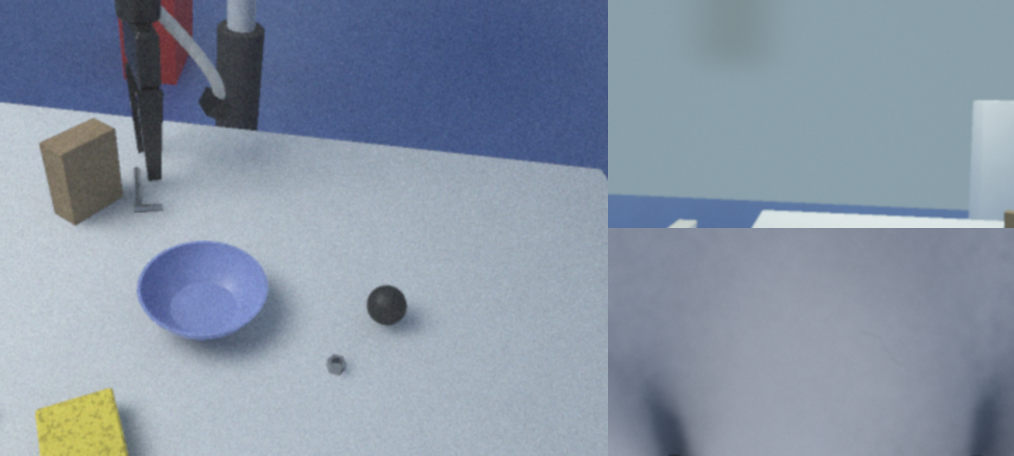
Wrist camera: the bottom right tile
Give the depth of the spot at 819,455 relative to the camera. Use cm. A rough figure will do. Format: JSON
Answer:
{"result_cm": 10}
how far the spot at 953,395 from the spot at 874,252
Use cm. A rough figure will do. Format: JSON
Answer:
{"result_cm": 3}
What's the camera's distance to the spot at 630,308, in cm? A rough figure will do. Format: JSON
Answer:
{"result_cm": 9}
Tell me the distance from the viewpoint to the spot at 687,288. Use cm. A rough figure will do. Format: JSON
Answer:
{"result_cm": 8}
